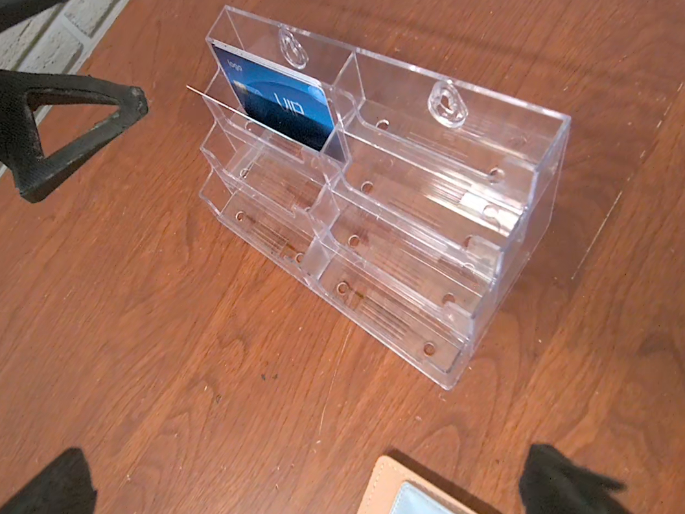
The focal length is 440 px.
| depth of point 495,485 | 22.2 cm |
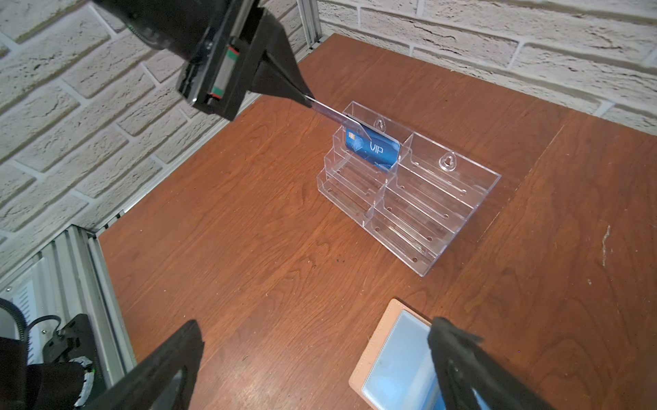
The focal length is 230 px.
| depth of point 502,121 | 36.9 cm |
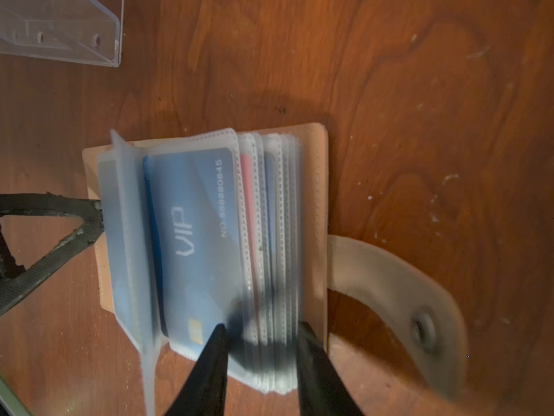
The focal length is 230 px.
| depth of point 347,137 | 8.9 cm |
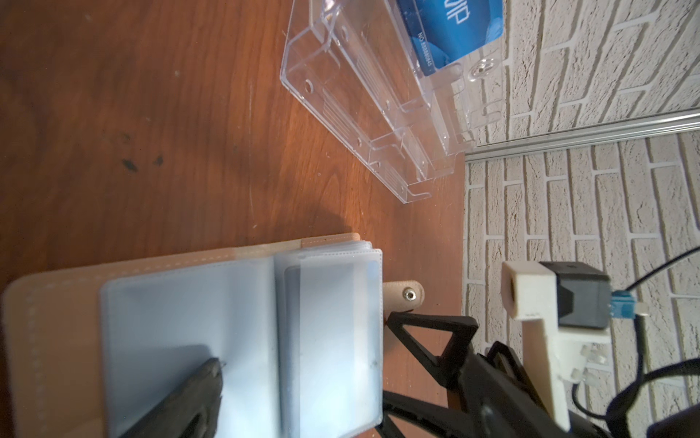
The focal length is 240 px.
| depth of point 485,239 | 70.3 cm |
